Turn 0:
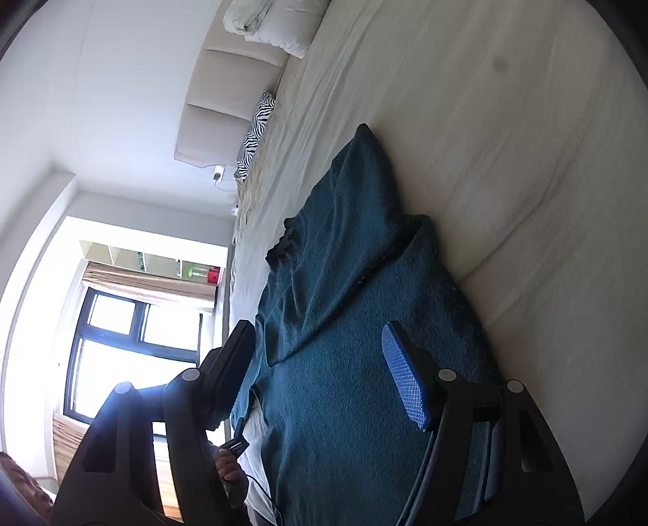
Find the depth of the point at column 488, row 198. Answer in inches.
5.2
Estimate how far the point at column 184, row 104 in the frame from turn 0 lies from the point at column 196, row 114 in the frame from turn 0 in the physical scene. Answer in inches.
7.9
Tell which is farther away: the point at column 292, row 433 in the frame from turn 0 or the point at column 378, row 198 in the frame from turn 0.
point at column 292, row 433 in the frame from turn 0
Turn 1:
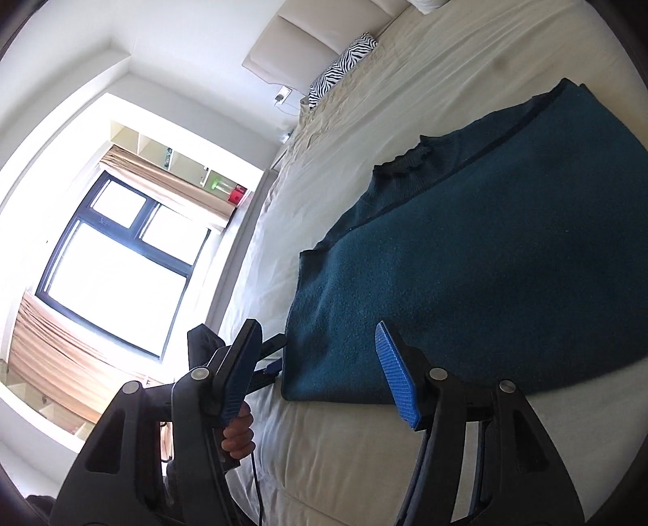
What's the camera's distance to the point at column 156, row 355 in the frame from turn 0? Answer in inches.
79.9
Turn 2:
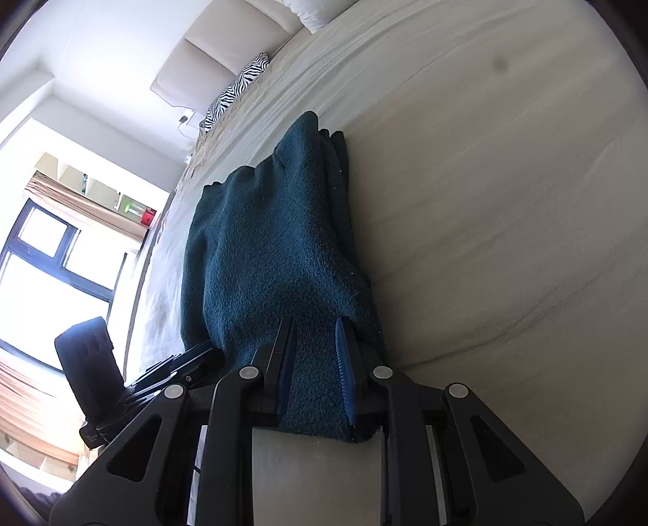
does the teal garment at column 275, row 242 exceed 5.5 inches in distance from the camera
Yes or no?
yes
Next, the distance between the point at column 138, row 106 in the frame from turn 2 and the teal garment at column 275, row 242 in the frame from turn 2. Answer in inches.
87.2
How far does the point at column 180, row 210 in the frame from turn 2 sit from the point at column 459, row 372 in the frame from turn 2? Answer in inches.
32.9
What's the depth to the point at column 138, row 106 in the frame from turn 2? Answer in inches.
53.3
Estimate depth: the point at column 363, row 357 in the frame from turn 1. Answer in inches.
8.5
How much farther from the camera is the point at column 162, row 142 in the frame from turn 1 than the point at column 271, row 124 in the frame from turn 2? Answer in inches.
52.4
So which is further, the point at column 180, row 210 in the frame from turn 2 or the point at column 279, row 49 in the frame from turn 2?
point at column 279, row 49 in the frame from turn 2
